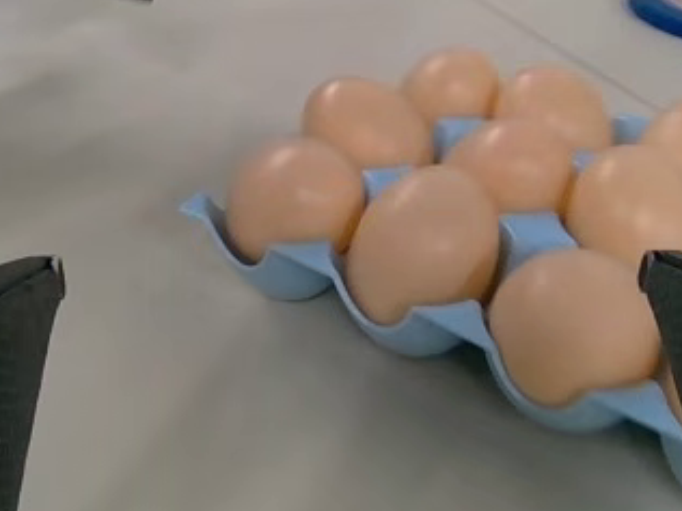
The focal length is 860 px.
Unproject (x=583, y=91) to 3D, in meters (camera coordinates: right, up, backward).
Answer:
(0.092, 0.062, -0.322)

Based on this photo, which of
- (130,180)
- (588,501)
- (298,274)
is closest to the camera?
(588,501)

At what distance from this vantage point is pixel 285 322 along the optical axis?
26.8 centimetres

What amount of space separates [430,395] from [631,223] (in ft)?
0.275

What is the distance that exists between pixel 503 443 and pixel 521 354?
0.93 inches

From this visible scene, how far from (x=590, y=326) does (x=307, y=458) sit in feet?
0.266

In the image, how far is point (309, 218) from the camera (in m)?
0.264

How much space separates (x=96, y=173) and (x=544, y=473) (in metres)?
0.214

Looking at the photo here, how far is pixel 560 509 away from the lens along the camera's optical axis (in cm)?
21.1

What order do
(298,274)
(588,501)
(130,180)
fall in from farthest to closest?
(130,180) → (298,274) → (588,501)

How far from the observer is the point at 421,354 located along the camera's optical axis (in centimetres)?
25.5

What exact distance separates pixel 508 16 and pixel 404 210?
0.296m

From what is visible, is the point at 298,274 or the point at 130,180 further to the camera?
the point at 130,180

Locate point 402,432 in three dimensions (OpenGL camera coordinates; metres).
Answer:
(0.016, -0.047, -0.231)

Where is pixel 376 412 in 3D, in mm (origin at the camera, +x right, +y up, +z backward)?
(10, -43, -236)

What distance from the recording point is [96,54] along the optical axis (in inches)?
17.28

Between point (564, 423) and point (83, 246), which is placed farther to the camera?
point (83, 246)

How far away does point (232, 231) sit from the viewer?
0.284 m

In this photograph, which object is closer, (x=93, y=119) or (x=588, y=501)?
(x=588, y=501)

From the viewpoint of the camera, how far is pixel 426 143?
0.311m

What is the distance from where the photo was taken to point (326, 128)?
0.302 m

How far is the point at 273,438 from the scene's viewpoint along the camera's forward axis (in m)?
0.229
